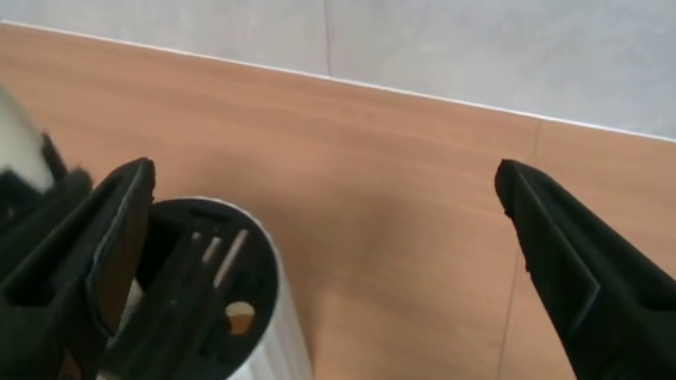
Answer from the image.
(1) how far is it the surface at [675, 31] to the surface at [433, 95]
(in inches)
Solution: approximately 11.2 inches
(2) i need the depth for the surface at [433, 95]
(in inches)
Solution: approximately 27.8 inches
(3) Which is the far one, the surface at [514, 34] or the surface at [546, 225]?
Solution: the surface at [514, 34]
(4) At what distance from the camera does the surface at [6, 16] appear, in inches?
Solution: approximately 36.5 inches
(5) How far is the surface at [675, 31] from me, looking through this camera, in inches?
Solution: approximately 21.6 inches
